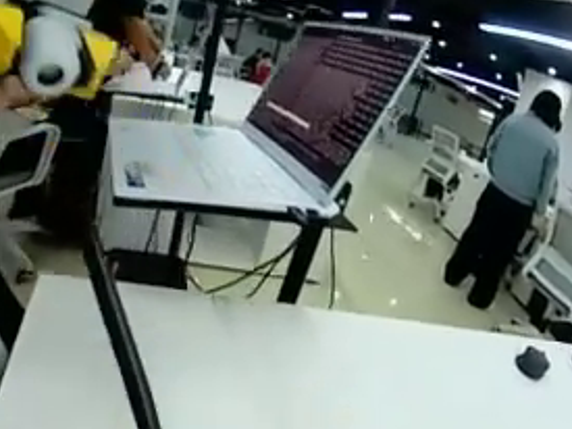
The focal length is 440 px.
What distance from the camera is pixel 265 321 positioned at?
1.767ft

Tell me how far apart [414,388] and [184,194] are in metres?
0.368

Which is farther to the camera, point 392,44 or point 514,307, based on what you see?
point 514,307

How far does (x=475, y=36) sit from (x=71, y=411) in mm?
6196

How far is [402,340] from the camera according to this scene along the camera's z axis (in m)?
0.612

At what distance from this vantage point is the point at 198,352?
44.5 centimetres

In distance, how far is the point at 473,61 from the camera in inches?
213.65

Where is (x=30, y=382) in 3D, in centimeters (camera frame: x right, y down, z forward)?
(-22.7, 14.5, 32.3)

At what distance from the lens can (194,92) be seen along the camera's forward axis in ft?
4.894

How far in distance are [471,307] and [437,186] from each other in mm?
1972

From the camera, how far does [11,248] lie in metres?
1.541

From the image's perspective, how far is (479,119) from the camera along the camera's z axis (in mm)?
5446

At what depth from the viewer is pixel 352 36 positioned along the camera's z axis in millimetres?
606

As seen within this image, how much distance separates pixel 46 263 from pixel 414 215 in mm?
3678

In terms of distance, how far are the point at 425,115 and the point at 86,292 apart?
20.126ft

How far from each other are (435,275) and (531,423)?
2718mm

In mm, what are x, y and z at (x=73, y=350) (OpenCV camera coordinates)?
(-208, 131, 380)

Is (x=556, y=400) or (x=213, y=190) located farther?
(x=556, y=400)

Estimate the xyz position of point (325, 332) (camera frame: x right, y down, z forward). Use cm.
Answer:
(5.4, 15.1, 56.2)

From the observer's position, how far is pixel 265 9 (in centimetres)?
505.1

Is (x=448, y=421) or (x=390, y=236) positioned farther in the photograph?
(x=390, y=236)

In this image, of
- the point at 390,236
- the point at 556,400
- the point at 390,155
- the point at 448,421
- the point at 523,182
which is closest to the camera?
the point at 448,421

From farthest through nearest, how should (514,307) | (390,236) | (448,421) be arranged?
(390,236) → (514,307) → (448,421)
